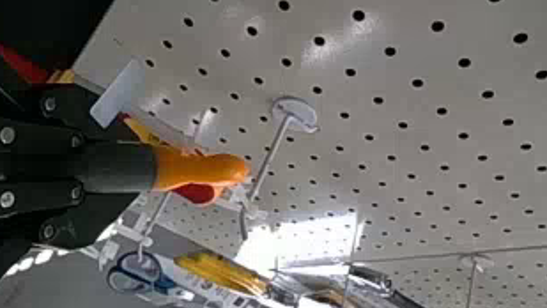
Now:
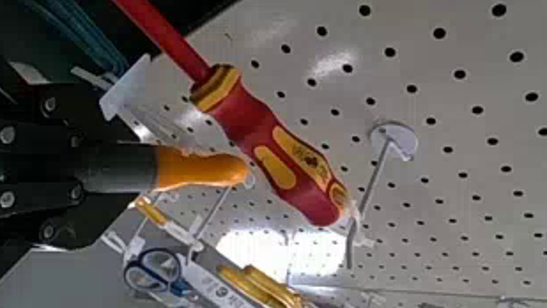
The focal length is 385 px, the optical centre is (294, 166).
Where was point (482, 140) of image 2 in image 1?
[369, 101]
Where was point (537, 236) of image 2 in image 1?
[462, 187]
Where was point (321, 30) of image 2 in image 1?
[188, 22]
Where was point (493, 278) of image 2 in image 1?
[444, 235]
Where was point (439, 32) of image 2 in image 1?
[286, 5]
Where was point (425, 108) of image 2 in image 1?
[307, 79]
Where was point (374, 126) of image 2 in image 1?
[272, 103]
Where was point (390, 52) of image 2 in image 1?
[252, 31]
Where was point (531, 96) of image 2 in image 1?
[390, 51]
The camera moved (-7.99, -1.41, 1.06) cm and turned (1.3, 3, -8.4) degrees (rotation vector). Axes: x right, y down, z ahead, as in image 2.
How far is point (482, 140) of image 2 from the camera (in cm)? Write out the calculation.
In image 1: (369, 101)
Lens distortion: small
Without the rotation = (369, 101) rotated by (-1.3, -3, 8.4) degrees = (356, 121)
Parallax in x = 356 - 482 = -126 px
Pixels from centre = 356 - 294 = 62 px
Depth = (focal length * move right - pixels from centre * move ahead) / parallax = (385 * (-7.99) - 62 * 1.06) / (-126) = (-3076.15 - 65.72) / (-126) = -3141.87 / (-126) = 24.9 cm
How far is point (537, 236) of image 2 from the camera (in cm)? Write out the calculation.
In image 1: (462, 187)
Lens distortion: small
Without the rotation = (462, 187) rotated by (-1.3, -3, 8.4) degrees = (434, 218)
Parallax in x = 434 - 537 = -103 px
Pixels from centre = 434 - 294 = 140 px
Depth = (focal length * move right - pixels from centre * move ahead) / parallax = (385 * (-7.99) - 140 * 1.06) / (-103) = (-3076.15 - 148.4) / (-103) = -3224.55 / (-103) = 31.3 cm
